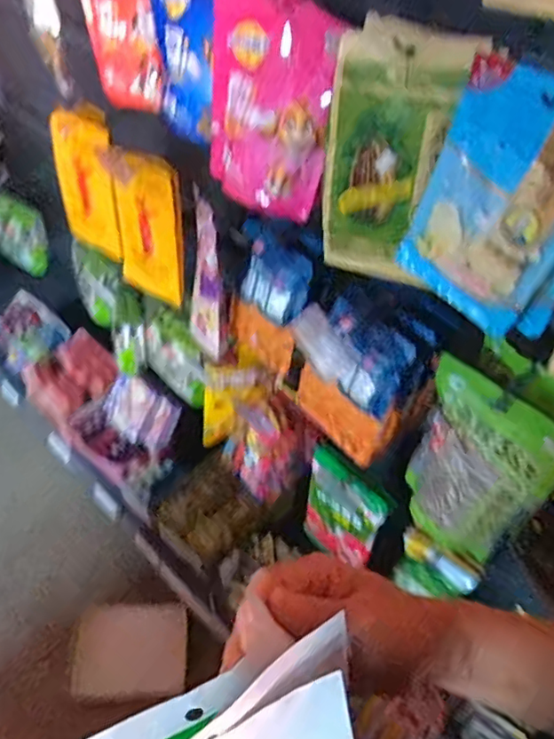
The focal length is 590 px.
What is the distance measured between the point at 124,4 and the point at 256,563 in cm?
101.4

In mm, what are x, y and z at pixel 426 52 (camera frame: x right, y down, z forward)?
(134, -283, 531)

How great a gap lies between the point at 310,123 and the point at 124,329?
0.701 metres

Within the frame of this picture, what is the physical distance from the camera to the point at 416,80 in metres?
0.553

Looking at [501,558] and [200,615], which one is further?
[200,615]

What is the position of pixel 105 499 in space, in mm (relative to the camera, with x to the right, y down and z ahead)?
(-434, 328, 1497)

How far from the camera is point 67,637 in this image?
1315 millimetres

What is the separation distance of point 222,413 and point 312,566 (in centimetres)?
87.2

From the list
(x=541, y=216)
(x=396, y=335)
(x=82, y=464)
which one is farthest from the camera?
(x=82, y=464)

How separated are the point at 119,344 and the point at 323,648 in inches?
41.89

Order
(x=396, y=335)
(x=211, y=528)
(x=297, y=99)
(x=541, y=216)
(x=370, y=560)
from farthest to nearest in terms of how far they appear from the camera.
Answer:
(x=211, y=528)
(x=370, y=560)
(x=396, y=335)
(x=297, y=99)
(x=541, y=216)

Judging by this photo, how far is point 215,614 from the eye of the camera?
4.267 ft

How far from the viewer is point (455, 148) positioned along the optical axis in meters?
0.557

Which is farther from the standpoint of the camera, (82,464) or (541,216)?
(82,464)

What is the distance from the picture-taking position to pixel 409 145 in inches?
23.12

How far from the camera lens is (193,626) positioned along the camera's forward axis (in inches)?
53.12

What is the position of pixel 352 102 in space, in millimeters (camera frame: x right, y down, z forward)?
(74, -264, 586)

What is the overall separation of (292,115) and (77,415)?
1.096m

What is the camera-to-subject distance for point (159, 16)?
0.768 meters

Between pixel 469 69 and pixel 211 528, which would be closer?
pixel 469 69

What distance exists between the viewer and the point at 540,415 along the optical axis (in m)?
0.620

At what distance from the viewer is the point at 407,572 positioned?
878mm

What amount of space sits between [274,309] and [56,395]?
871 mm
